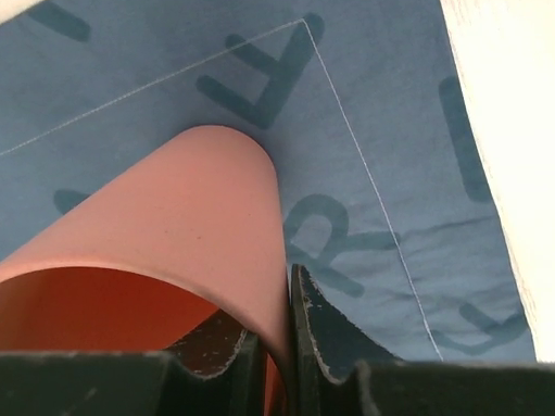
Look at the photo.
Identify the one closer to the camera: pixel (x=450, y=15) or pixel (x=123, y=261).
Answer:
Pixel (x=123, y=261).
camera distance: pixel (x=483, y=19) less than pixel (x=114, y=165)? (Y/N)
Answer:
Y.
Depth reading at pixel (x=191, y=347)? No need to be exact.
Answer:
8cm.
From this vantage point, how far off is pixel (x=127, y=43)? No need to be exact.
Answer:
19cm.
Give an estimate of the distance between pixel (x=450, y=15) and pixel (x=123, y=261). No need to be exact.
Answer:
16cm.
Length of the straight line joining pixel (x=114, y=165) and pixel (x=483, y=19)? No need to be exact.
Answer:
18cm.
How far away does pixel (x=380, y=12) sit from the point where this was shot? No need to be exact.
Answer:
17cm.
